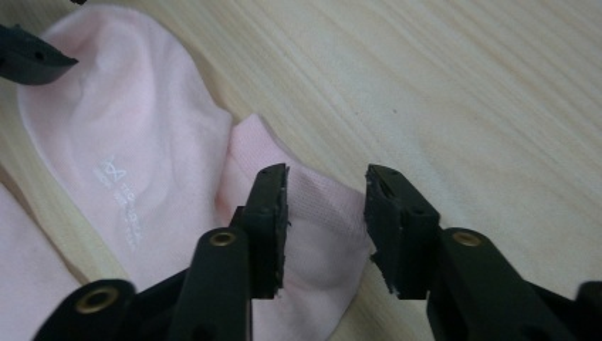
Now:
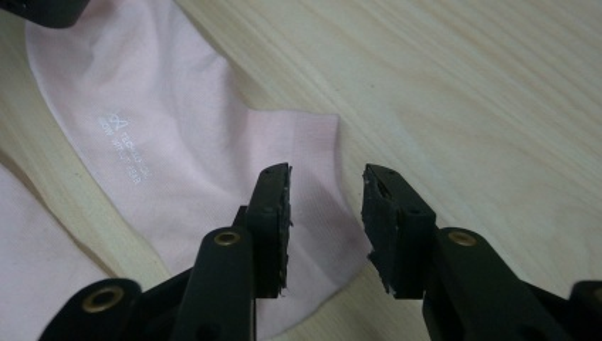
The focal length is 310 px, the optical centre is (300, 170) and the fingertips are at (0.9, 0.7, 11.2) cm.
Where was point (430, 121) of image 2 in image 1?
[456, 154]
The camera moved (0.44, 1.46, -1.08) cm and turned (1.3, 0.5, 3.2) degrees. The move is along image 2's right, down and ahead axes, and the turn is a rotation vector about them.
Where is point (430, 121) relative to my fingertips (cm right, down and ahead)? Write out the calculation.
Same point in image 1: (456, 154)
Lens distortion: small
Corrected for the turn = (456, 154) rotated by (-1.3, -0.5, -3.2) degrees = (452, 153)
Disparity in y = 153 - 121 = 32 px
Pixels from centre = 153 - 170 = -17 px
Depth = (focal length × move down - pixels from centre × move ahead) / disparity = (310 × 1.46 - (-17) × (-1.08)) / 32 = (452.6 - 18.36) / 32 = 434.24 / 32 = 13.6 cm
Right of the camera = (x - centre x) × depth / focal length = (430 - 300) × 13.6 / 310 = 5.7 cm
Down from the camera = (y - centre y) × depth / focal length = (121 - 170) × 13.6 / 310 = -2.1 cm
From the fingertips = (right, down, depth) - fingertips = (5.7, -2.1, 13.6) - (0.9, 0.7, 11.2) = (4.8, -2.8, 2.4) cm
Is that point where the fingertips would close? no
